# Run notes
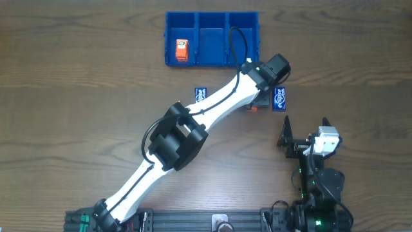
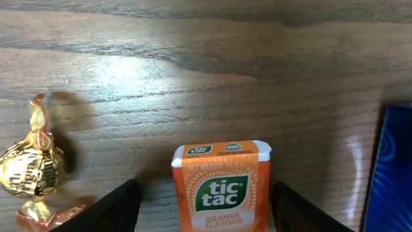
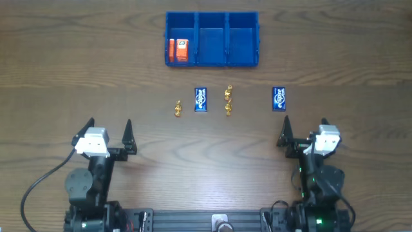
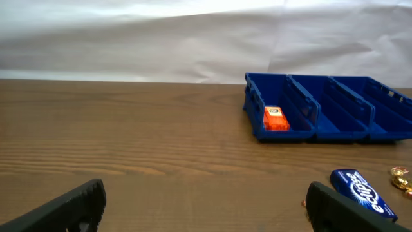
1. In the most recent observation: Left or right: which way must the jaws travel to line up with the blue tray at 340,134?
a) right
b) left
a) right
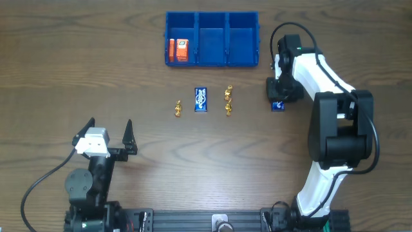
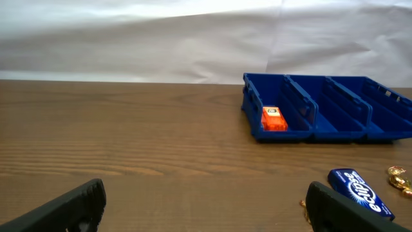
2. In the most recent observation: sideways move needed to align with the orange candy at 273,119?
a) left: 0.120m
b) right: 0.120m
b) right: 0.120m
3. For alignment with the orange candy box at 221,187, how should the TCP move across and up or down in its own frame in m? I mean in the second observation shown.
Right: 0.008m and up: 0.013m
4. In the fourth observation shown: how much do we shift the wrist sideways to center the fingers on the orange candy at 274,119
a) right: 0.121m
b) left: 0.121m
a) right: 0.121m
